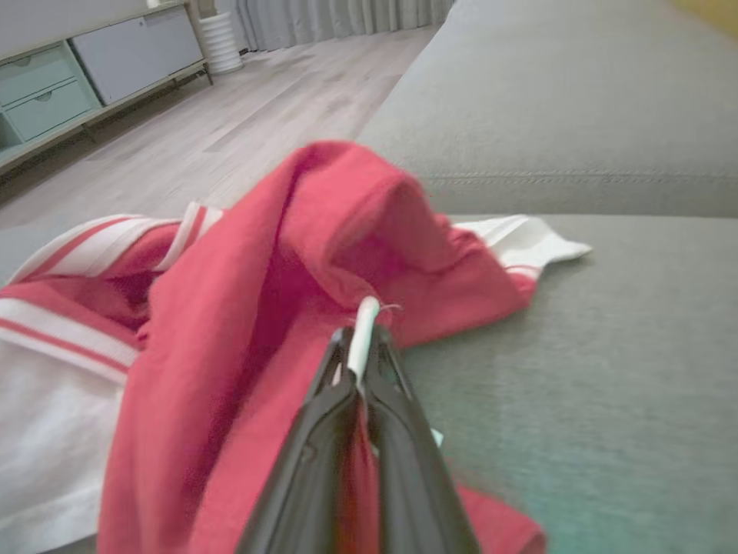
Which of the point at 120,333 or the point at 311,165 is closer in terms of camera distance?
the point at 311,165

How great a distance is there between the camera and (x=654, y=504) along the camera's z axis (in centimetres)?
11.1

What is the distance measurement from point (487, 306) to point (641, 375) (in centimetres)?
6.4

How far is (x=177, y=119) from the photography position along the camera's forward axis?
6.940 feet

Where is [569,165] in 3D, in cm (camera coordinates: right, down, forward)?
(19.3, -10.7, 37.9)

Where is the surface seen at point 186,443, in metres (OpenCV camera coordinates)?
(-0.046, 0.042, 0.091)

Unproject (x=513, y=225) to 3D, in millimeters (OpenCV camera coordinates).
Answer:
(83, -29, 222)

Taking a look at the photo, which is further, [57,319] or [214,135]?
[214,135]

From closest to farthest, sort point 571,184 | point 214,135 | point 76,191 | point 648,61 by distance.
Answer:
point 571,184 < point 648,61 < point 76,191 < point 214,135

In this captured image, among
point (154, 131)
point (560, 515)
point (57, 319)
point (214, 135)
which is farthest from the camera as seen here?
point (154, 131)

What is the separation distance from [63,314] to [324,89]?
2154mm

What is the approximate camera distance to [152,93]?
2.59m

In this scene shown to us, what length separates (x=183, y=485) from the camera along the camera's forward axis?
89 mm

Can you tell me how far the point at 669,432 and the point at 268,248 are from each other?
0.15 metres

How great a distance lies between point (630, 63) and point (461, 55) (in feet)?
0.86

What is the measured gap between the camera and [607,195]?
1.218ft

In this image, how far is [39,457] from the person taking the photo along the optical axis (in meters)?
0.12

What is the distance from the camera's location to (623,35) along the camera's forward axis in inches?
23.69

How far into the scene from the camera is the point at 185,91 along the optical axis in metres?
2.62

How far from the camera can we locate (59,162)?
6.246 ft

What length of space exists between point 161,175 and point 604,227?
1627 mm

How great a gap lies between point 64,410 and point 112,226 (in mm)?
78

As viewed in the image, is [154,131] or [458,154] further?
[154,131]
